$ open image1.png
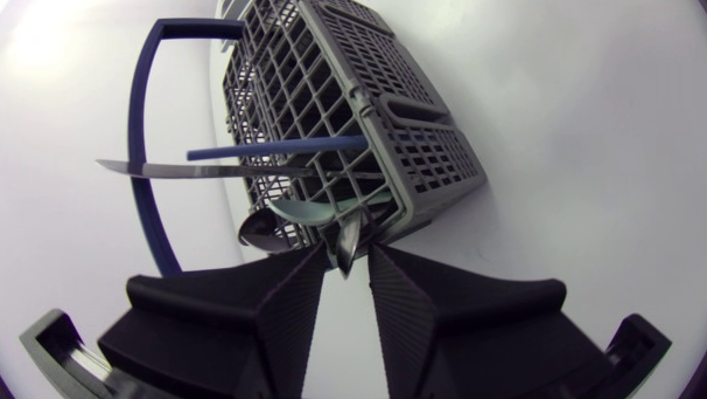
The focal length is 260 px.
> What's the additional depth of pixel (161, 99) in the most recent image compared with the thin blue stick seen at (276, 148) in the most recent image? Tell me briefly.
Around 0.479 metres, I think.
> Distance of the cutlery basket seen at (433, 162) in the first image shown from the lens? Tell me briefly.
Somewhere near 0.148 metres.
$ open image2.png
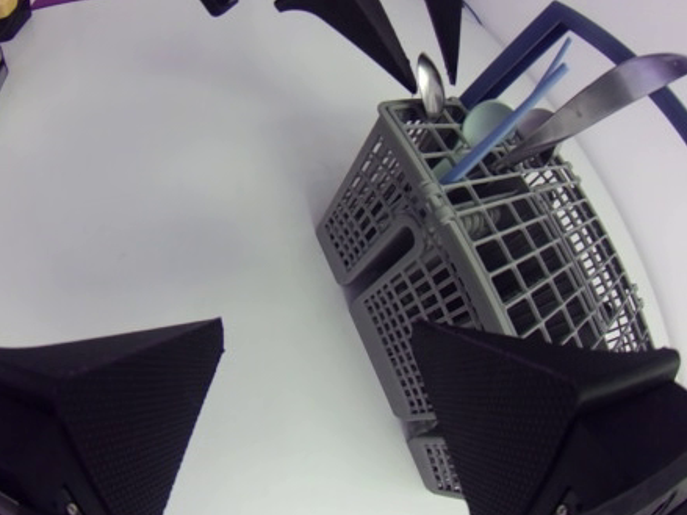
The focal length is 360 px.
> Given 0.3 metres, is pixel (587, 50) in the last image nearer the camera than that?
No.
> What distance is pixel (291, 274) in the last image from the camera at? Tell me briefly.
Its depth is about 0.236 metres.
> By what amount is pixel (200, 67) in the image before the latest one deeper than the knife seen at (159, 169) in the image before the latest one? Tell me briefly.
Just about 0.593 metres.
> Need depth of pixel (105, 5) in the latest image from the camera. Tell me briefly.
It's roughly 0.292 metres from the lens.
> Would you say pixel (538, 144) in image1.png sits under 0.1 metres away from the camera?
No.
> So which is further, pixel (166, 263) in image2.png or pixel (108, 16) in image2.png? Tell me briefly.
Pixel (108, 16) in image2.png is deeper.
